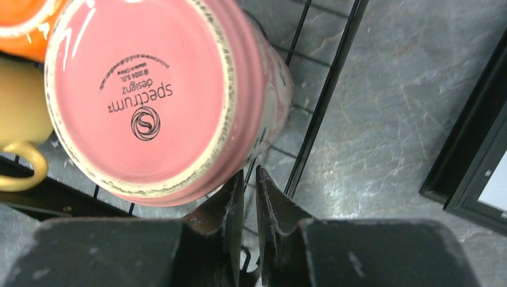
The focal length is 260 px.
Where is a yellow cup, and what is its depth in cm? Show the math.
Location: (25, 122)
Edge pixels: (26, 63), (26, 189)
Apparent size = 189 - 63 = 126 px
Real size ≈ 10.7 cm
Distance from the camera = focal length · real size / apparent size = 260 · 10.7 / 126 = 22.1 cm
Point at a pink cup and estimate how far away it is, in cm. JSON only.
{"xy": [170, 82], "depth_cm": 9.9}
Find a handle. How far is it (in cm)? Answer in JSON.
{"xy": [13, 185], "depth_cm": 19.4}
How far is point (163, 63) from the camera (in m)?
0.098
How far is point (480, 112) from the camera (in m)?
0.181
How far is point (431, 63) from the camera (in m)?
0.195
